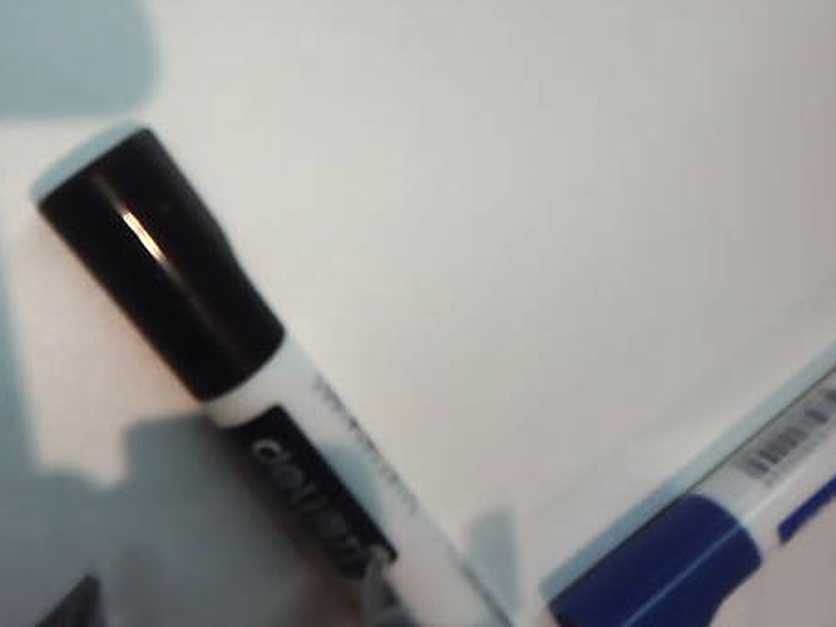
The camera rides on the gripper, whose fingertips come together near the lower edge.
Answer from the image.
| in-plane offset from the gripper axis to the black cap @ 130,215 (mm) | 12 left and 39 up |
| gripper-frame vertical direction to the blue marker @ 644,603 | down |
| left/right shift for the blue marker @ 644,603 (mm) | 59 right |
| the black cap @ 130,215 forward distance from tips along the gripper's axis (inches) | 0.9 |
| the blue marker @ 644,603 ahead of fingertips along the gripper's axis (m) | 0.024 |
